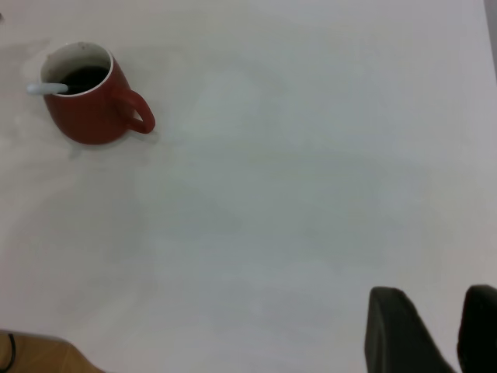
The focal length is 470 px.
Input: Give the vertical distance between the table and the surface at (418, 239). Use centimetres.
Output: ~0.0 cm.
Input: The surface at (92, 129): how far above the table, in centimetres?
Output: ~3.6 cm.
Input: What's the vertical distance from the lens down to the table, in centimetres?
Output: ~47.7 cm.
